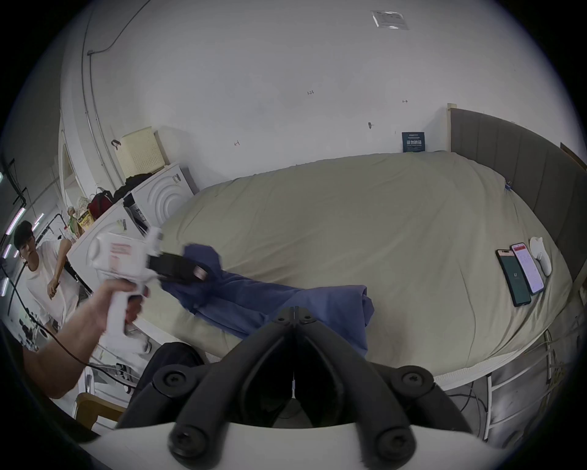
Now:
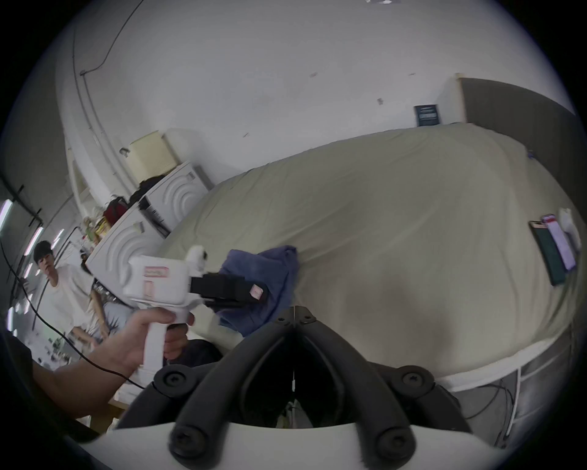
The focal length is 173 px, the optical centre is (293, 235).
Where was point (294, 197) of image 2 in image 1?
[278, 212]
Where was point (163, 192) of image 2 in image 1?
[149, 191]
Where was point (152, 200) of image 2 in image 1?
[136, 198]
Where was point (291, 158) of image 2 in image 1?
[278, 172]
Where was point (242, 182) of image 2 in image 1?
[228, 190]
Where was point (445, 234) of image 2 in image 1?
[413, 258]
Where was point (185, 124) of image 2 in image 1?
[178, 125]
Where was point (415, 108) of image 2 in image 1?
[403, 134]
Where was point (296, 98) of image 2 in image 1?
[290, 114]
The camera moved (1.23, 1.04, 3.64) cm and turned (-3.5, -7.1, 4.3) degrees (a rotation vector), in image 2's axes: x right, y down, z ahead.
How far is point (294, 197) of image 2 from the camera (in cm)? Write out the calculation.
Same point in image 1: (278, 212)
Lens distortion: small
With the camera's turn undone = (278, 212) rotated by (3.5, 7.1, -4.3) degrees = (297, 202)
Parallax in y = 202 - 197 = 5 px, too small to triangulate
Estimated depth ≈ 59.6 cm
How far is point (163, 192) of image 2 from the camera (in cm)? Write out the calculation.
Same point in image 1: (149, 191)
Lens distortion: too large to triangulate
Estimated depth ≈ 107.3 cm
